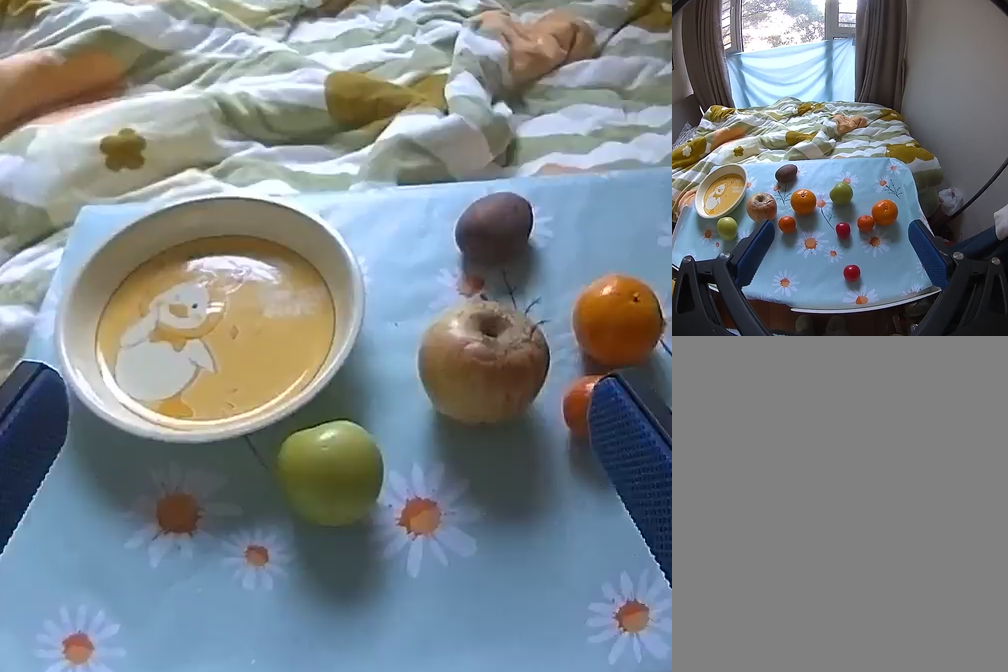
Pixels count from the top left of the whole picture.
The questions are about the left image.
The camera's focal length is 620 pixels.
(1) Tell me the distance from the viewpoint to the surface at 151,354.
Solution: Estimated at 398 millimeters.
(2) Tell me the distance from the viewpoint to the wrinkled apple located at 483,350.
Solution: Estimated at 319 millimeters.
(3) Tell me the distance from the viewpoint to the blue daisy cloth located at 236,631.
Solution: Estimated at 296 millimeters.
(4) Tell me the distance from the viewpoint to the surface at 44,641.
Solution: Estimated at 286 millimeters.
